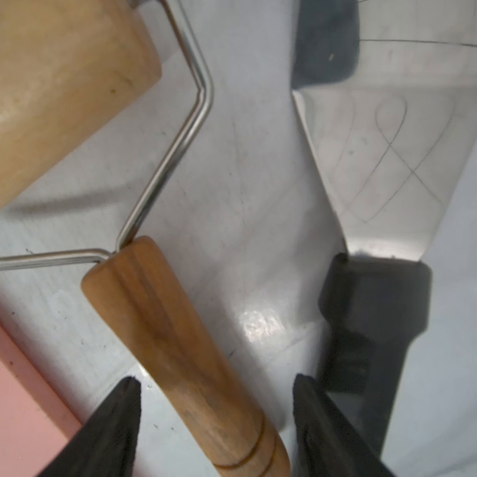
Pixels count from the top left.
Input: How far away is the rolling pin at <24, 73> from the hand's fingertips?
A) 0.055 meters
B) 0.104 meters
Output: B)
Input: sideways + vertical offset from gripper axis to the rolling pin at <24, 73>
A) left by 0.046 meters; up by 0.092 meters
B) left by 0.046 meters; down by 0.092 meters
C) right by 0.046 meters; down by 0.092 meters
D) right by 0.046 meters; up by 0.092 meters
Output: A)
